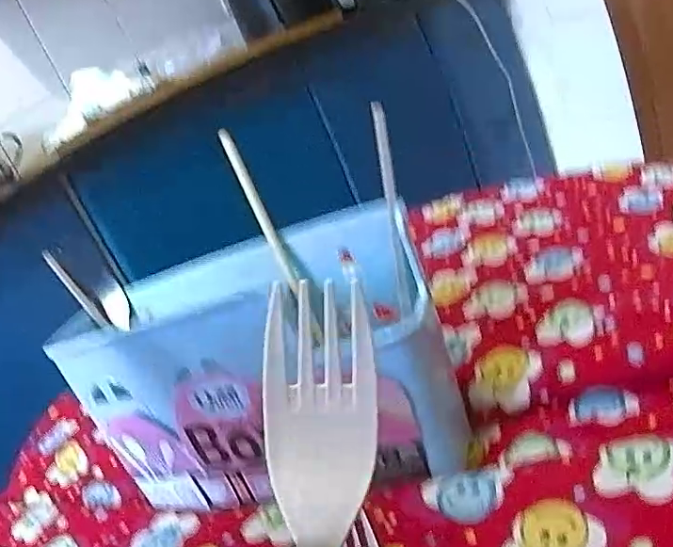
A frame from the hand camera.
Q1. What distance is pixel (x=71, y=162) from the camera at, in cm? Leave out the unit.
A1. 76.6

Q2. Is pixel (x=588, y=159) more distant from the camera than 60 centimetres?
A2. Yes

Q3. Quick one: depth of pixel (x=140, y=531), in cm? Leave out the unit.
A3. 28.2

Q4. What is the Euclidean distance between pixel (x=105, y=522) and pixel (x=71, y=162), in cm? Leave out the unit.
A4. 61.1

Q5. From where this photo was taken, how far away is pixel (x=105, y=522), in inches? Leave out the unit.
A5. 11.9

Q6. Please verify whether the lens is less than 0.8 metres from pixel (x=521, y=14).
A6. No

